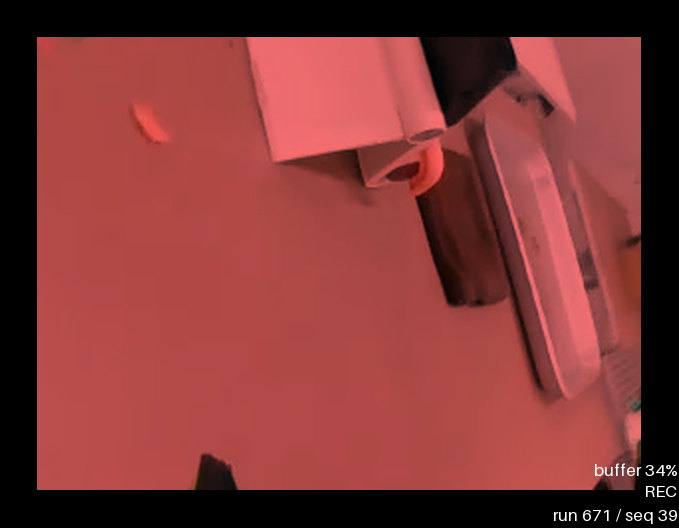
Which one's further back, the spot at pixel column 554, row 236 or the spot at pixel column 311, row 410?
spot at pixel column 554, row 236
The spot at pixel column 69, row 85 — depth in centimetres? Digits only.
30.8
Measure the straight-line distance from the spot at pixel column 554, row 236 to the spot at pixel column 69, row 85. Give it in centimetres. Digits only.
89.0
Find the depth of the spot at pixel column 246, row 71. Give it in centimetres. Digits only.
44.2
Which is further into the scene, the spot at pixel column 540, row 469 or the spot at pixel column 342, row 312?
spot at pixel column 540, row 469
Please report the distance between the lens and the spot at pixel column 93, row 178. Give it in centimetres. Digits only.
30.7
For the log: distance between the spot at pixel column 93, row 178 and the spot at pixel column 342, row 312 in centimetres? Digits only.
20.3
